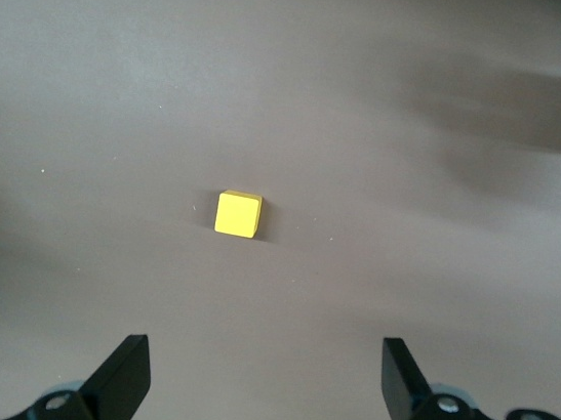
direct distance the yellow block at (239, 213)–point (111, 5) ... 12.8 inches
